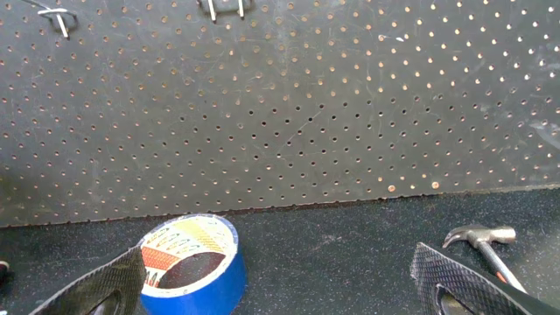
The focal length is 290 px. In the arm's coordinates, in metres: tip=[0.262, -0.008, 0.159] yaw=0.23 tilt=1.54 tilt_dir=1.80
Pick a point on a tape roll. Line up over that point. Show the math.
Tape roll: at (208, 292)
Where the gripper would land: below the image
Gap right in the image ≈ -0.063 m
Gap up in the image ≈ 0.064 m
Image right, in the arm's axes = (cos(yaw), sin(yaw)) = (cos(0.23), sin(0.23)) = (0.974, 0.228)
Image up, in the arm's axes = (-sin(yaw), cos(yaw)) = (-0.228, 0.974)
Move = gap right · image right + gap up · image up = -0.063 · (0.974, 0.228) + 0.064 · (-0.228, 0.974) = (-0.076, 0.048) m
Target = tip + move = (0.262, -0.008) + (-0.076, 0.048) = (0.186, 0.040) m
Length of the move = √((-0.076)² + 0.048²) = 0.090 m
Lined up before moving (within 0.02 m)? 0.090 ≥ 0.02, so no
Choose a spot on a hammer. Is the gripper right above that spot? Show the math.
Hammer: at (479, 234)
Where the gripper would land: below the image
Gap right in the image ≈ 0.176 m
Gap up in the image ≈ 0.130 m
Image right, in the arm's axes = (cos(yaw), sin(yaw)) = (cos(0.23), sin(0.23)) = (0.974, 0.228)
Image up, in the arm's axes = (-sin(yaw), cos(yaw)) = (-0.228, 0.974)
Move = gap right · image right + gap up · image up = 0.176 · (0.974, 0.228) + 0.130 · (-0.228, 0.974) = (0.142, 0.167) m
Target = tip + move = (0.262, -0.008) + (0.142, 0.167) = (0.404, 0.159) m
Length of the move = √(0.142² + 0.167²) = 0.219 m
Lined up (within 0.02 m)? 0.219 ≥ 0.02, so no
